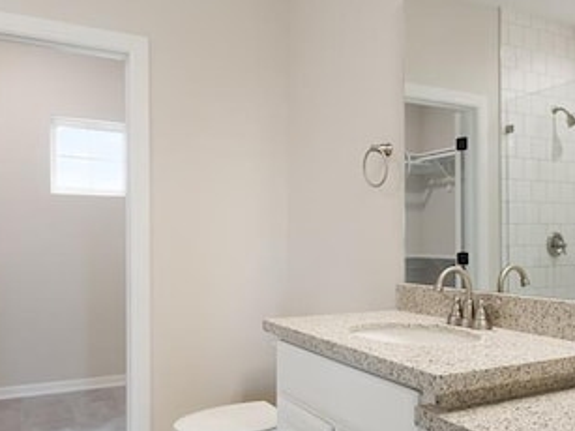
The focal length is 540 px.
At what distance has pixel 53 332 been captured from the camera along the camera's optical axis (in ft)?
13.6

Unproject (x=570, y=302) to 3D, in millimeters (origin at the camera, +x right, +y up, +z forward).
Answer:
(747, -231, 1365)

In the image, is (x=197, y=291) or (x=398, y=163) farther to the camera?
(x=197, y=291)

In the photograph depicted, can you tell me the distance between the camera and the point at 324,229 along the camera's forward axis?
255 cm

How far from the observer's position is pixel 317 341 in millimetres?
1392

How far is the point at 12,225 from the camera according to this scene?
160 inches

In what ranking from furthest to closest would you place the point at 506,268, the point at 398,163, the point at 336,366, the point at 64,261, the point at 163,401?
the point at 64,261 → the point at 163,401 → the point at 398,163 → the point at 506,268 → the point at 336,366

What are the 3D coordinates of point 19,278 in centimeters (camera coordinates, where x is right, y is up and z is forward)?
(-194, -47, 405)

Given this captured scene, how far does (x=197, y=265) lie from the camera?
8.85ft

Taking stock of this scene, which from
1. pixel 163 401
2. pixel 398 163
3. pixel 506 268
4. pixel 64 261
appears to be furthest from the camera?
pixel 64 261

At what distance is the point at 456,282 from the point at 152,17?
1892 millimetres

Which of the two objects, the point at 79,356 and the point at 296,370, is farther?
the point at 79,356

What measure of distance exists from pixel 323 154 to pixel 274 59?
684mm

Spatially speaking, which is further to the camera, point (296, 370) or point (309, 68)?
point (309, 68)

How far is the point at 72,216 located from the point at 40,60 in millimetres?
1139

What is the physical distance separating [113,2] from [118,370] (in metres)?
2.82

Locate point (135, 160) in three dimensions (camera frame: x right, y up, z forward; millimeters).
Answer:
(-692, 245, 2581)

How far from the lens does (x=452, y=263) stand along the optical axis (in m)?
1.80

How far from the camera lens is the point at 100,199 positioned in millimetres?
4353

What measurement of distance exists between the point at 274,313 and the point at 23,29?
1726 millimetres

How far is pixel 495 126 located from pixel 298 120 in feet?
4.29

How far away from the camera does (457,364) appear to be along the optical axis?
1052mm

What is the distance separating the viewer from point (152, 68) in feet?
8.73
